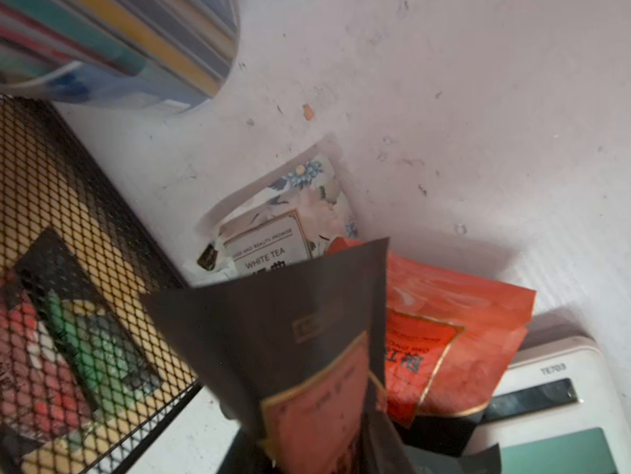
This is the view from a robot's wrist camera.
1. to get to the white calculator seen at <564, 436>, which way does the gripper go and how far on each axis
Right 3.6 inches, down 1.6 inches, forward 1.1 inches
